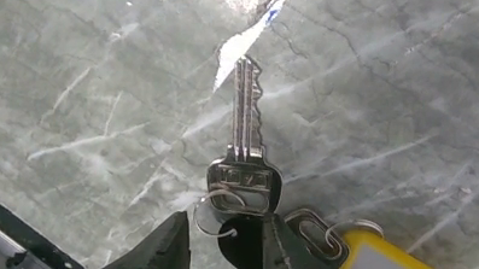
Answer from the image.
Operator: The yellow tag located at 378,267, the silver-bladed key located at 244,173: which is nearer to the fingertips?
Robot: silver-bladed key
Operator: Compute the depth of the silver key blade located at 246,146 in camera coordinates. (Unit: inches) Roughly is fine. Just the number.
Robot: 6
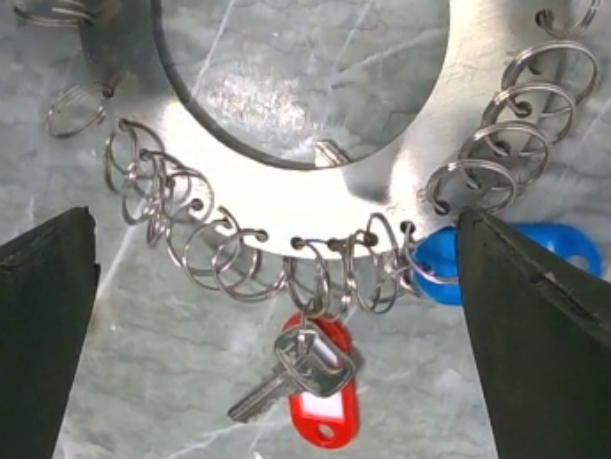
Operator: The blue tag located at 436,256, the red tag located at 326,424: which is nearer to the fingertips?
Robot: blue tag
